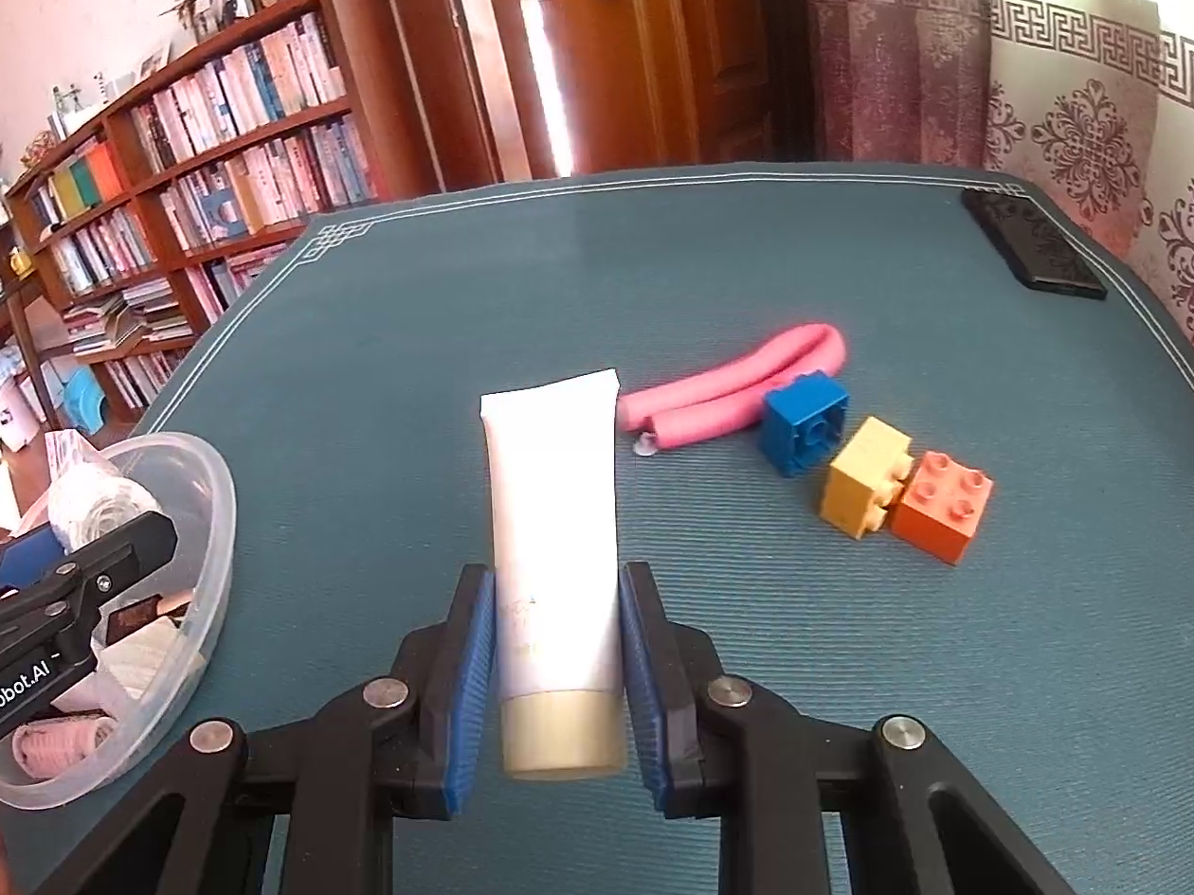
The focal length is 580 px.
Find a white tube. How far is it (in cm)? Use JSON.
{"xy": [551, 452], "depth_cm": 12.7}
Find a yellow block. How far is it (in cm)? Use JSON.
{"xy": [867, 473], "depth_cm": 18.1}
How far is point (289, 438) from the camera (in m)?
0.313
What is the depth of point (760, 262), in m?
0.347
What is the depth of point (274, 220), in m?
1.268
